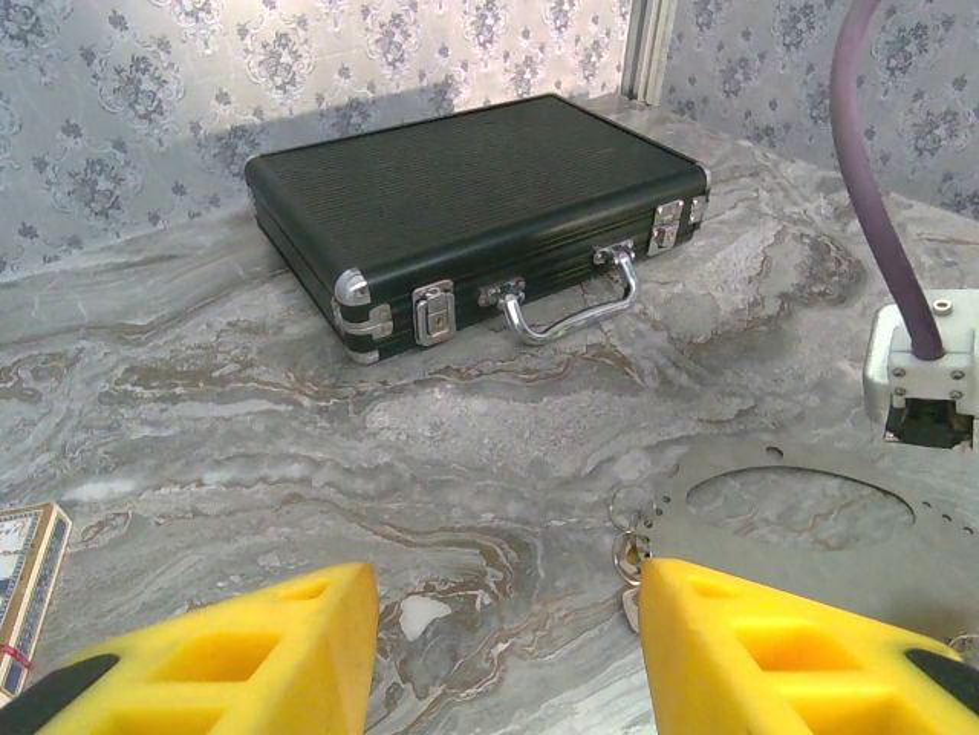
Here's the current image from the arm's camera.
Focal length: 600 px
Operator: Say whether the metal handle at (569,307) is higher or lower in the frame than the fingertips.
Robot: higher
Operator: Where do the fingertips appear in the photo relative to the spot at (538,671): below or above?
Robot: above
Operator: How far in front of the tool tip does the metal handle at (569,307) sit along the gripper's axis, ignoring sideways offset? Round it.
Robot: 33 centimeters
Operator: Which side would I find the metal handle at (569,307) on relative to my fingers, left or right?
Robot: right
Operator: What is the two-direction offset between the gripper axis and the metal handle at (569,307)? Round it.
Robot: right: 5 centimeters / down: 7 centimeters
